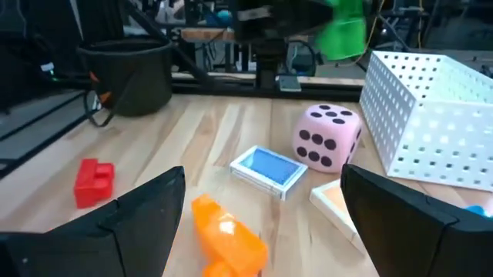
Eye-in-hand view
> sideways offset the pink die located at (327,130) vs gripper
About 0.100 m right.
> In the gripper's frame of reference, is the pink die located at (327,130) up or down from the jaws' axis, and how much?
Shift 0.054 m down.
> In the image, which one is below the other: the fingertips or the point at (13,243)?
The point at (13,243) appears below the fingertips in the image.
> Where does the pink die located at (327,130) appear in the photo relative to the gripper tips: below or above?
The pink die located at (327,130) appears above the gripper tips in the photo.
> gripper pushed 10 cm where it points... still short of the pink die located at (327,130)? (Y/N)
Y
